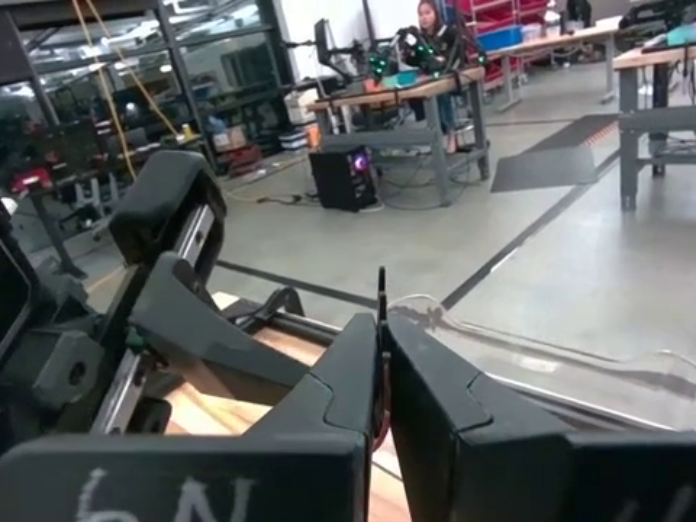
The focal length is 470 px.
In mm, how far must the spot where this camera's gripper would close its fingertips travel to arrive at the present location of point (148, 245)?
109

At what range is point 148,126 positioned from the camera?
168.95 inches

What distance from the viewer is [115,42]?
412.4cm

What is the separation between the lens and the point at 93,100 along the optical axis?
13.119ft

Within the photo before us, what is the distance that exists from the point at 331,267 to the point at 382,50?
5.881 ft

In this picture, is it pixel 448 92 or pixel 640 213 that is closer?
pixel 640 213

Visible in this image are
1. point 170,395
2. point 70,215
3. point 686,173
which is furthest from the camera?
point 70,215

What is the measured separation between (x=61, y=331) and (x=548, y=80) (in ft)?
22.46

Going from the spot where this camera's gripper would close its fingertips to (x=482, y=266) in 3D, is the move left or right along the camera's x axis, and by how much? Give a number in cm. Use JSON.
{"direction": "right", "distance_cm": 68.2}

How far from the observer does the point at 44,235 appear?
12.367 ft

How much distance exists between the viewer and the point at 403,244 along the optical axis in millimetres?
2916

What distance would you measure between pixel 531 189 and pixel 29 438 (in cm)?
339.9

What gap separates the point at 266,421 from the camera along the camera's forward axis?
2.46 inches

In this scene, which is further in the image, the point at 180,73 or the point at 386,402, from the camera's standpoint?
the point at 180,73

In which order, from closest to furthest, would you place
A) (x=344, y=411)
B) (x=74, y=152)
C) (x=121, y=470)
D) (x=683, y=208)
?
(x=121, y=470) → (x=344, y=411) → (x=683, y=208) → (x=74, y=152)

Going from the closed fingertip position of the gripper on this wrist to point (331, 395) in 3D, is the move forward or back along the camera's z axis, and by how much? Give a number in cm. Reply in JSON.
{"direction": "back", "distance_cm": 4.1}

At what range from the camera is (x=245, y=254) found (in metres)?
3.40

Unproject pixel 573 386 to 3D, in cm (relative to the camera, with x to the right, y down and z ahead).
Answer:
(20.5, 11.4, 43.2)

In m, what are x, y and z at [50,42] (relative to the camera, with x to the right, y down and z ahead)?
(-2.451, -1.793, 3.781)

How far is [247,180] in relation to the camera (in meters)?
5.21

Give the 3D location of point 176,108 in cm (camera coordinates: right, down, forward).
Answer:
(-166.2, -147.8, 450.1)

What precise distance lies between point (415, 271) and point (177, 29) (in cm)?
363.3

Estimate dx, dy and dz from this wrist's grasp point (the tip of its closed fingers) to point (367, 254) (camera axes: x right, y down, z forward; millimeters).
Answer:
(108, -59, 2795)

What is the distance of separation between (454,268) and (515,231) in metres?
0.51

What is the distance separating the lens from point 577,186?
10.091 feet

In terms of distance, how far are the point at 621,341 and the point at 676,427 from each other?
1.58m
